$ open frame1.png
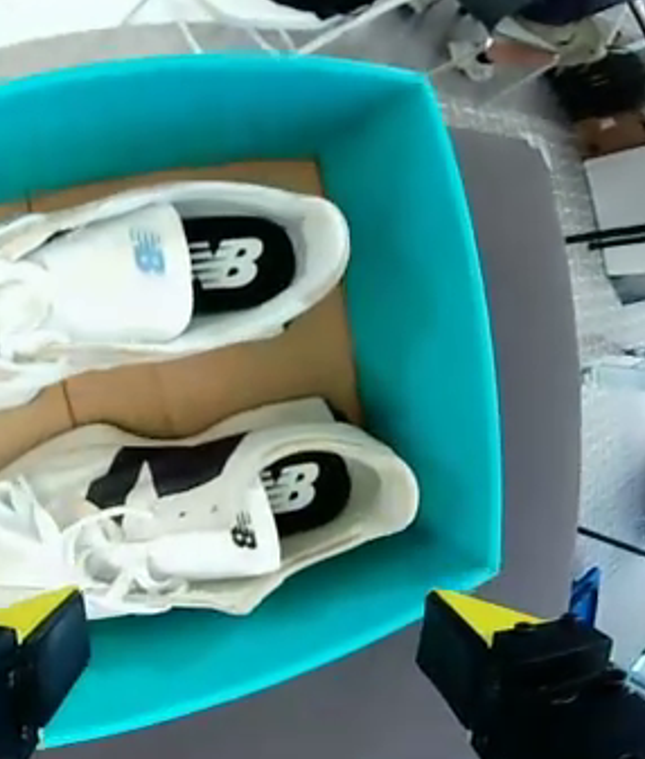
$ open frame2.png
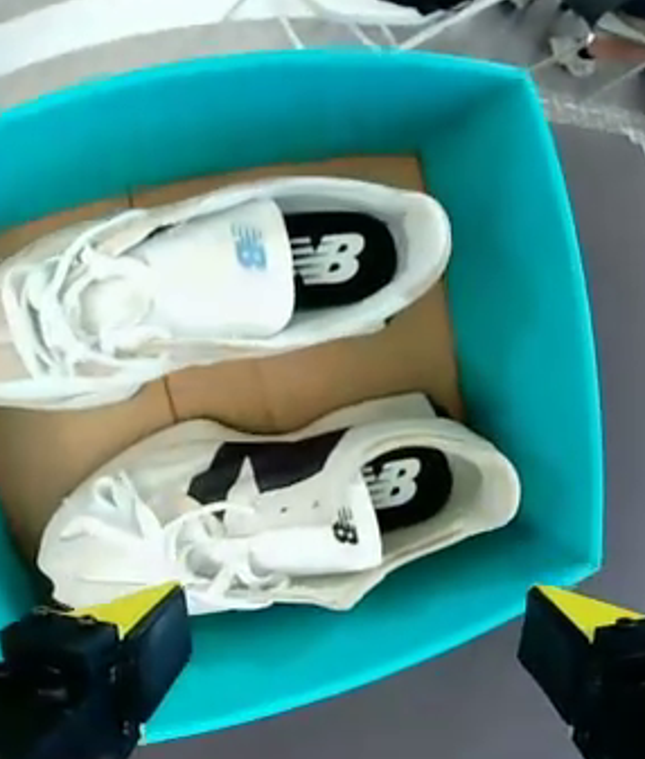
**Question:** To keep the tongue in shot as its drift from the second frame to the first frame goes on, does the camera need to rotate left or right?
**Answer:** left

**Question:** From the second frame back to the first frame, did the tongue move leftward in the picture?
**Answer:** yes

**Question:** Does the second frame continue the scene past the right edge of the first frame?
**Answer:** no

